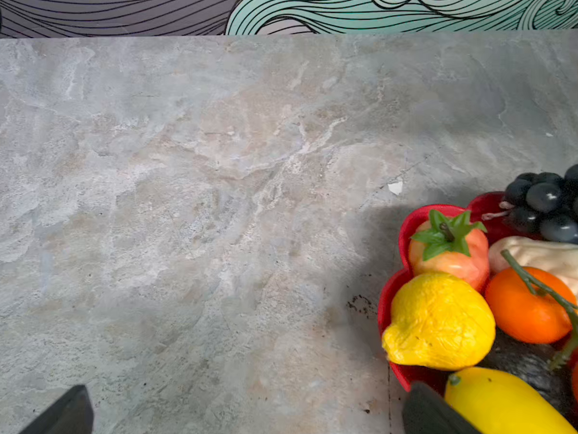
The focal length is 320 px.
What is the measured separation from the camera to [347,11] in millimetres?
554

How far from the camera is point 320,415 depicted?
23.2 centimetres

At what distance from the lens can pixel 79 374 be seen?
215 millimetres

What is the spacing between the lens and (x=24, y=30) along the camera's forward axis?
429 mm

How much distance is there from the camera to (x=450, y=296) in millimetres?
204

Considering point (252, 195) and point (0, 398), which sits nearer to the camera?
point (0, 398)

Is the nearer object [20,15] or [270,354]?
[270,354]

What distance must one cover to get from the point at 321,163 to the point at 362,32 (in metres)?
0.31

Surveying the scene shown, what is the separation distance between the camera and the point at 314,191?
344 millimetres

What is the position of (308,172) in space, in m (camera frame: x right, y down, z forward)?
(0.018, -0.045, 0.358)

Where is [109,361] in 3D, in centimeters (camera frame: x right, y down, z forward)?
(-13.1, 9.8, 22.3)

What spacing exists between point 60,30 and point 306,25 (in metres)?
0.39

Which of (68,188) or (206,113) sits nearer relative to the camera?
(68,188)

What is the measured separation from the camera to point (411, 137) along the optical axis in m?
0.42

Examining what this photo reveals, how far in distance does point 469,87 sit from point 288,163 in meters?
0.32

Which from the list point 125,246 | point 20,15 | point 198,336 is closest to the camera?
point 198,336

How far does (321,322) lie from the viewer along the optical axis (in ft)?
0.88

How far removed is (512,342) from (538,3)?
67.0 centimetres

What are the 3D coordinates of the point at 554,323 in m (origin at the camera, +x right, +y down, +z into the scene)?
(0.149, 0.056, 0.206)

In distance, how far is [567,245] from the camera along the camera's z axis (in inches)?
9.75

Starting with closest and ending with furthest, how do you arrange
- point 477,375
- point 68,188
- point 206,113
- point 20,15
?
point 477,375 < point 68,188 < point 206,113 < point 20,15

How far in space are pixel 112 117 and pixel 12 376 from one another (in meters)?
0.27

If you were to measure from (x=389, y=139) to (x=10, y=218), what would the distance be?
0.41 m
